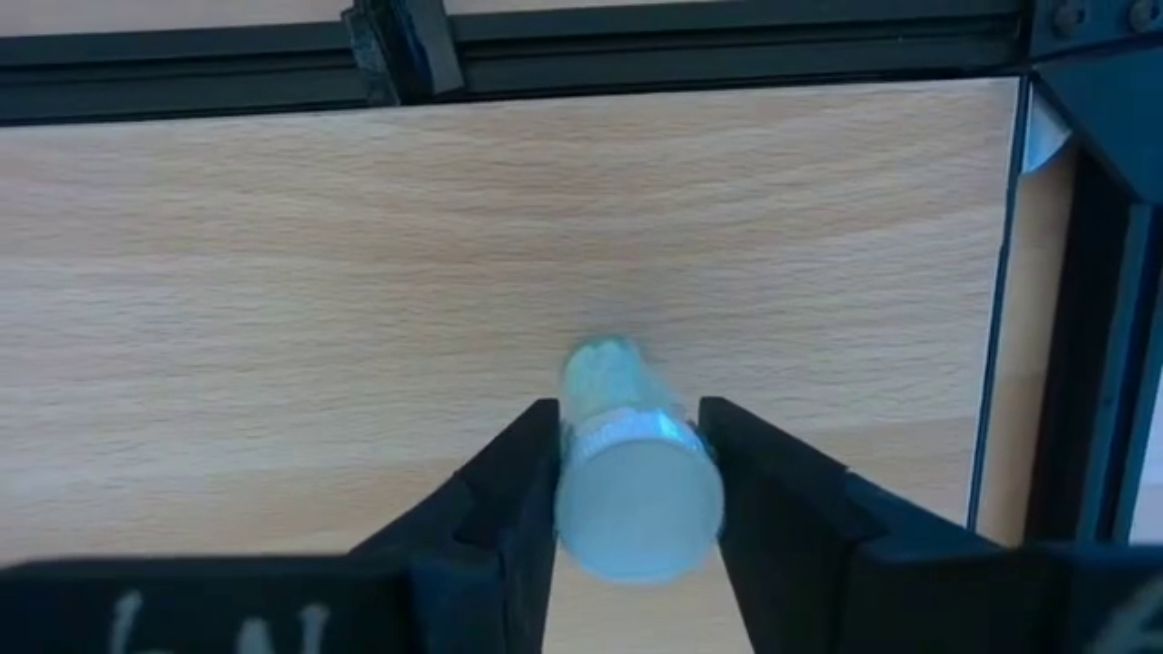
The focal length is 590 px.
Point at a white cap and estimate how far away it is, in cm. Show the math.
Position in the image: (640, 489)
Edge pixels: (639, 411), (639, 582)
Apparent span = 582 - 411 = 171 px
True span: about 2.6 cm
Distance from the camera = focal length * true span / apparent span = 590 * 2.6 / 171 = 9.0 cm
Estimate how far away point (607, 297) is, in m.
0.139
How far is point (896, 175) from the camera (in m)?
0.135
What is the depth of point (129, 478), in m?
0.147
